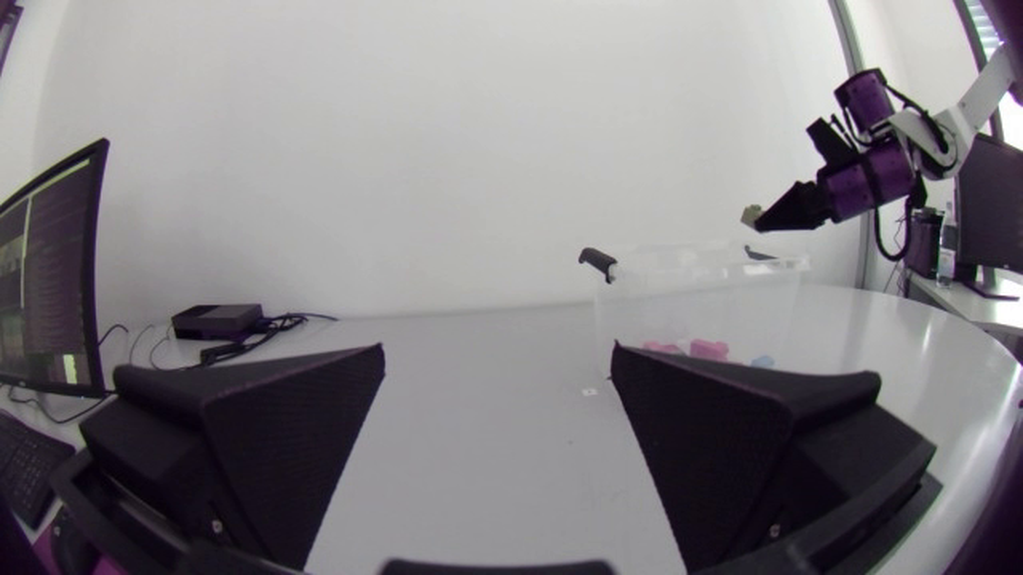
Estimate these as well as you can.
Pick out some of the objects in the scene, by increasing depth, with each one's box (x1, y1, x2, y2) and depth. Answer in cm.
clear plastic box: [580, 241, 809, 375], 32.9 cm
pink object: [691, 339, 729, 361], 34.8 cm
black power adapter: [173, 303, 262, 340], 62.1 cm

